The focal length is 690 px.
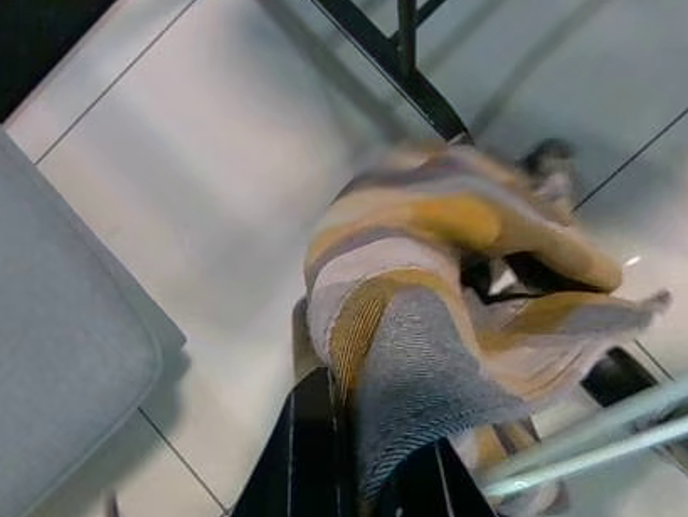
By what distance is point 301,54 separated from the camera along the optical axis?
915mm

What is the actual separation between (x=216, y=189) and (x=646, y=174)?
555 mm

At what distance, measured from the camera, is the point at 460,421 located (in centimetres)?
7.9

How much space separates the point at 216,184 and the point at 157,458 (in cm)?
38.6

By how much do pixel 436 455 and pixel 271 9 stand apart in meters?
0.924

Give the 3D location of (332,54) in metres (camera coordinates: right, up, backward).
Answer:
(-0.016, 0.265, -0.908)

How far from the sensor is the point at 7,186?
2.133 feet

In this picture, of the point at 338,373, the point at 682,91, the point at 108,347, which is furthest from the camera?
the point at 682,91

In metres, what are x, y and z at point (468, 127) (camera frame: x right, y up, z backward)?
(0.158, 0.166, -0.890)

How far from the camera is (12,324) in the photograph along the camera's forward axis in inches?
24.19

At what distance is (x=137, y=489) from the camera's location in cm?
91.6

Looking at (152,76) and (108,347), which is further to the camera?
(152,76)

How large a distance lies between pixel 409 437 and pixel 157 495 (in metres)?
0.929

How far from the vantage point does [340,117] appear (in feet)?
2.958

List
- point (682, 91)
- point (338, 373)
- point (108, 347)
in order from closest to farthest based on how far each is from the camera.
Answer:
point (338, 373), point (108, 347), point (682, 91)

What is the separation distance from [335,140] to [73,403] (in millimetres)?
473

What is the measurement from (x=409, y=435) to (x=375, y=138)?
2.735 feet

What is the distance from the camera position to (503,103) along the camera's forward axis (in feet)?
2.881

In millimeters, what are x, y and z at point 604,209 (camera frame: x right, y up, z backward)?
(332, 61, -893)

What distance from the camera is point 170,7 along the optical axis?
0.948 m

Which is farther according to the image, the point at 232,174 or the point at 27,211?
the point at 232,174

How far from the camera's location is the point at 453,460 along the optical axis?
0.077 metres

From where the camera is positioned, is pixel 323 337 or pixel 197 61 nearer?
pixel 323 337
